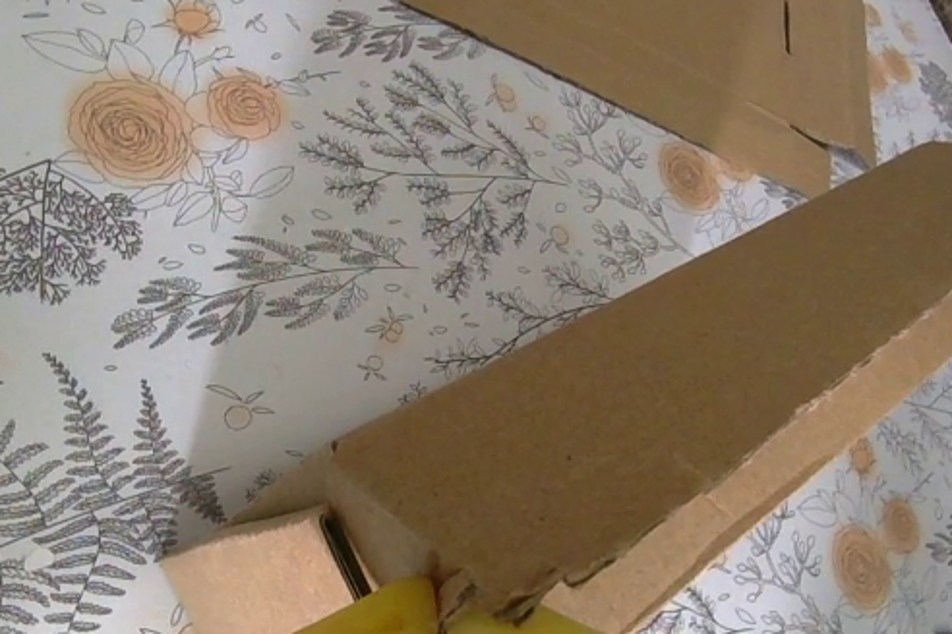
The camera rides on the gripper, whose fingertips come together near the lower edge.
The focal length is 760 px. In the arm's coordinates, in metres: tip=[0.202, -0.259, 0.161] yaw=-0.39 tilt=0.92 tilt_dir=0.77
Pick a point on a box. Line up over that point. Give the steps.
Box: pixel (676, 383)
Where the gripper would land: (228, 629)
Error right in the image ≈ 0.037 m
Error up in the image ≈ 0.035 m
Image right, in the arm's axes = (cos(yaw), sin(yaw)) = (cos(-0.39), sin(-0.39)) = (0.925, -0.380)
Image up, in the arm's axes = (-sin(yaw), cos(yaw)) = (0.380, 0.925)
Move = error right * image right + error up * image up = 0.037 * (0.925, -0.380) + 0.035 * (0.380, 0.925) = (0.048, 0.018) m
Goal = tip + move = (0.202, -0.259) + (0.048, 0.018) = (0.250, -0.241) m
Distance to move = sqrt(0.048^2 + 0.018^2) = 0.051 m
Lined up before the move (within 0.02 m)? 0.051 >= 0.02, so no
